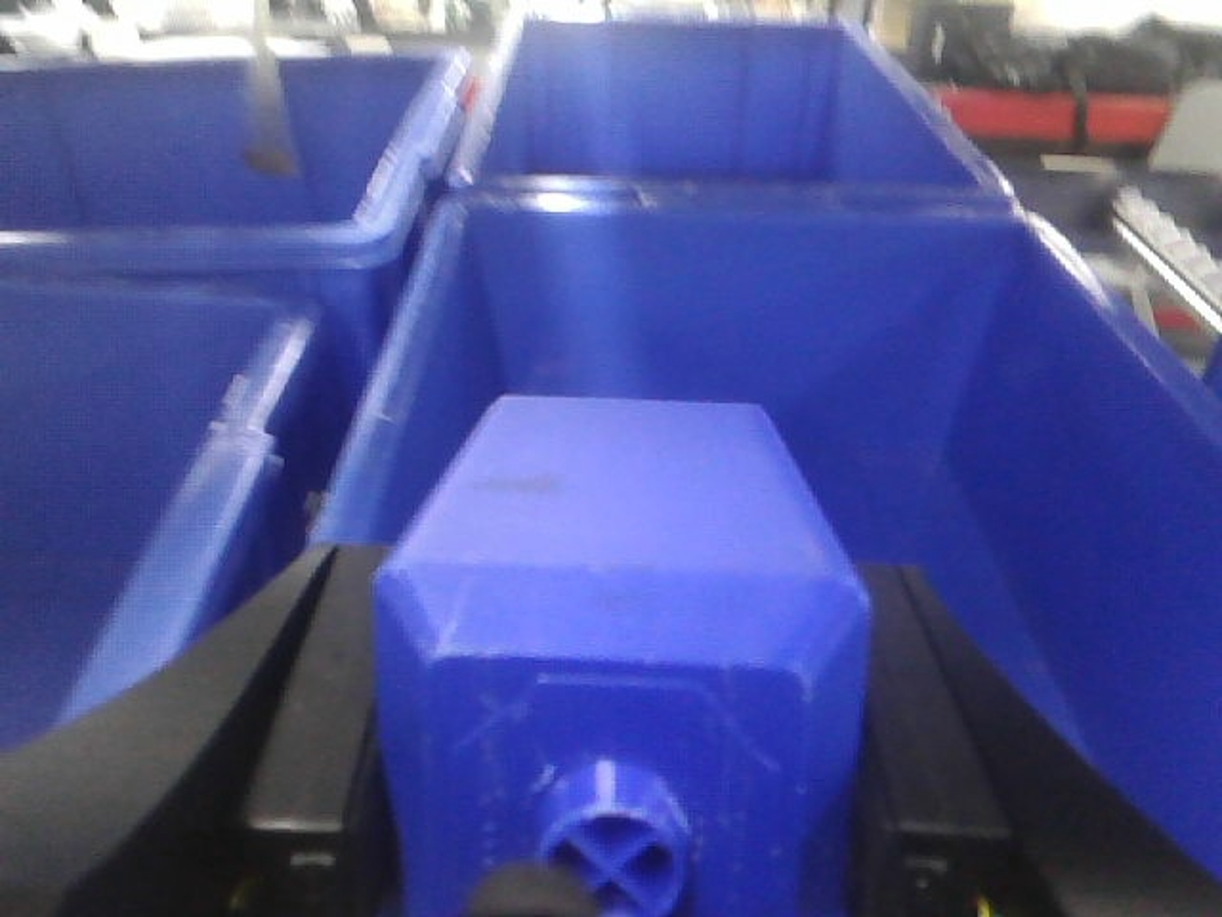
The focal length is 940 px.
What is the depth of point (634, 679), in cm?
7.2
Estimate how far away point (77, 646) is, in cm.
48.2
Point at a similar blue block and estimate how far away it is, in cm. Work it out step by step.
Location: (625, 612)
Opposite edges: (379, 657), (865, 657)
Size in the image = 865 - 379 = 486 px
Actual size: about 4.0 cm
Depth = focal length * actual size / size in the image = 940 * 4.0 / 486 = 7.7 cm
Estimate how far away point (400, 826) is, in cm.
8.1
